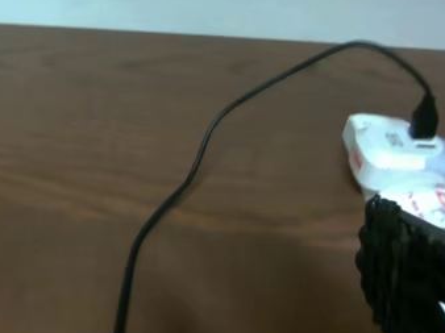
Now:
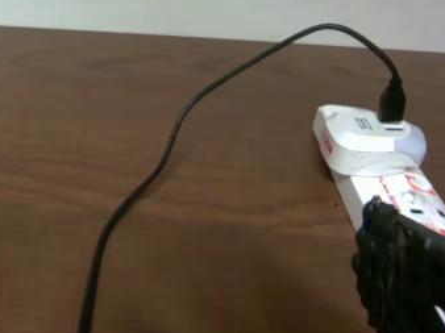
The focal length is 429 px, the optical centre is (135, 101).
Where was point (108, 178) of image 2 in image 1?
[139, 186]
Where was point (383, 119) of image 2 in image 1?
[415, 135]
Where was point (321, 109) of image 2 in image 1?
[352, 120]
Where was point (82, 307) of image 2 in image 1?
[116, 315]
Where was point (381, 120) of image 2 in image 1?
[412, 136]
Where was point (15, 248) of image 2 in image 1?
[52, 255]
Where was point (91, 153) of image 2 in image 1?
[123, 160]
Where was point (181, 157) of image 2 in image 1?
[210, 165]
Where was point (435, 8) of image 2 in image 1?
out of view
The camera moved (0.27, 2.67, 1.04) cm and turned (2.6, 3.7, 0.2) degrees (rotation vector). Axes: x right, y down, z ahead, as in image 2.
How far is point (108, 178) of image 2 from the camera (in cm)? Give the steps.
Same point in image 1: (139, 186)
Lens distortion: small
Without the rotation = (139, 186) rotated by (-2.6, -3.7, -0.2) degrees = (112, 207)
Shift in y = 207 - 178 = 29 px
Pixels from centre = 207 - 101 = 106 px
Depth = (focal length × move down - pixels from centre × move ahead) / shift = (429 × 2.67 - 106 × 1.04) / 29 = (1145.43 - 110.24) / 29 = 1035.19 / 29 = 35.7 cm
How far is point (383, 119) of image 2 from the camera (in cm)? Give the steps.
Same point in image 1: (415, 135)
Lens distortion: small
Without the rotation = (415, 135) rotated by (-2.6, -3.7, -0.2) degrees = (378, 152)
Shift in y = 152 - 119 = 33 px
Pixels from centre = 152 - 101 = 51 px
Depth = (focal length × move down - pixels from centre × move ahead) / shift = (429 × 2.67 - 51 × 1.04) / 33 = (1145.43 - 53.04) / 33 = 1092.39 / 33 = 33.1 cm
